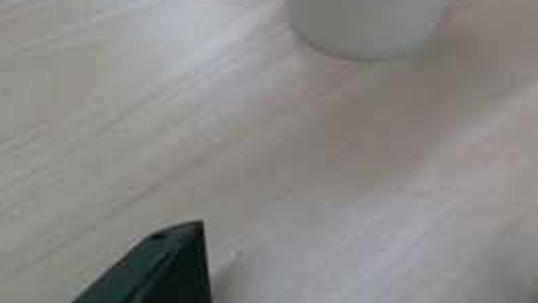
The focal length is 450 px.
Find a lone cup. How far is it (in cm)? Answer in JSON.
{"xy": [365, 13], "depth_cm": 13.3}
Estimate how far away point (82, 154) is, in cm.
12.9
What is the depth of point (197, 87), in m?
0.142
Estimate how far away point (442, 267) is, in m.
0.111
